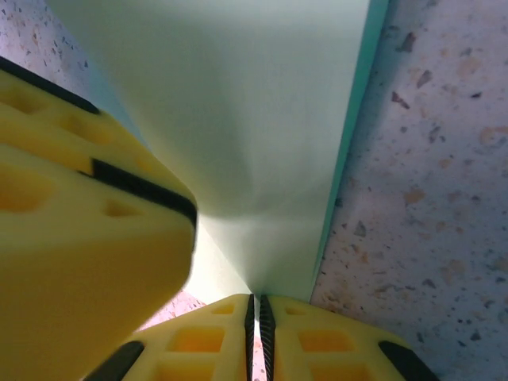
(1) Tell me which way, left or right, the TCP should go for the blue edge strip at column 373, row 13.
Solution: Right.
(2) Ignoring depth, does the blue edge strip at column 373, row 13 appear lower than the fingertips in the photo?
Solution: No.
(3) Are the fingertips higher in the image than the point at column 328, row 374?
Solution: Yes.
